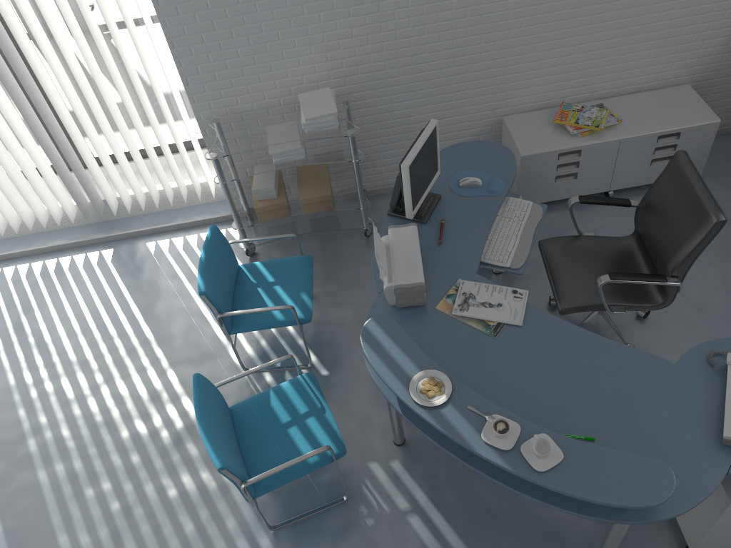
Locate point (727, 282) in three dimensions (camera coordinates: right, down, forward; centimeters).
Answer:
(208, 5, 363)

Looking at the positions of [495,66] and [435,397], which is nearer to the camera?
[435,397]

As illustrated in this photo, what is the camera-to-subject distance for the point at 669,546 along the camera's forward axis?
2.74 m

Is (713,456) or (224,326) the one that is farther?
(224,326)

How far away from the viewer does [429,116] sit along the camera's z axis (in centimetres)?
410

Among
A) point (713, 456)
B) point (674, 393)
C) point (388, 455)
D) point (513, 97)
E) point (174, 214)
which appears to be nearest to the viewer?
point (713, 456)

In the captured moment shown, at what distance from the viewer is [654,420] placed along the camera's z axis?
7.63 feet

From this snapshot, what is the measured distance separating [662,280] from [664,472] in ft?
3.65

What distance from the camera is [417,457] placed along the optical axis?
3.15 metres

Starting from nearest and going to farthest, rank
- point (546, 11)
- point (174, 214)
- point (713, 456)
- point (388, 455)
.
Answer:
point (713, 456)
point (388, 455)
point (546, 11)
point (174, 214)

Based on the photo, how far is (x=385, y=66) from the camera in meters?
3.80

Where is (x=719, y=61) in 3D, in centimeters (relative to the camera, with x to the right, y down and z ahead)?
(228, -137, 407)

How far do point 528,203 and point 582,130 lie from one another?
957 millimetres

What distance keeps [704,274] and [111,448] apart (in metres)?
3.47

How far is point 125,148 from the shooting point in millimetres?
4629

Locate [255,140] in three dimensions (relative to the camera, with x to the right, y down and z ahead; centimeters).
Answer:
(-63, -77, 364)

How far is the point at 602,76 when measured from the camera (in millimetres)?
4046

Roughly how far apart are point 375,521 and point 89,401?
1796 mm

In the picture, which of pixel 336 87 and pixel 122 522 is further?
pixel 336 87

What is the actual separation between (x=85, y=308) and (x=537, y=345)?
2.92 metres

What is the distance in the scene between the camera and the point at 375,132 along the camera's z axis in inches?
163

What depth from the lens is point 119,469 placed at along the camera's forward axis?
3297 mm

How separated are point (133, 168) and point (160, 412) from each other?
6.74ft
